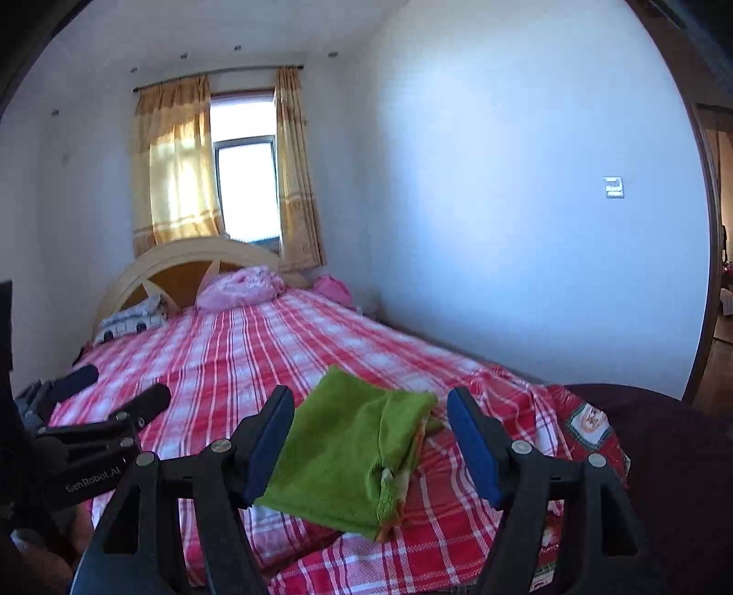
Which object has the greater depth, the point at (604, 300) or the folded green cloth at pixel (353, 462)? Tell me briefly.
I think the point at (604, 300).
How far back from the lens is the point at (451, 223)? Tell me briefly.
The camera is 1.55 meters from the point at (451, 223).
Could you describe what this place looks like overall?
It's a bedroom with pale walls, where a bed with a curved headboard stands near a bright window with golden curtains. The bed is covered in red and white plaid fabric, with a green cloth near the front. Dark gripper jaws reach in from the bottom of the view.
Could you estimate how far the point at (479, 311) is from the camera? Tell me briefly.
The depth is 1.54 meters.
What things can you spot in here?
Bed, plaid cover, green cloth, pink bundle, headboard, curtains, window, wall switch, gripper jaws
Estimate the camera's range to the point at (198, 290). Tell me briefly.
The point at (198, 290) sits about 1.81 meters away.
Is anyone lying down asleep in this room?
No, nobody is lying down in the room.
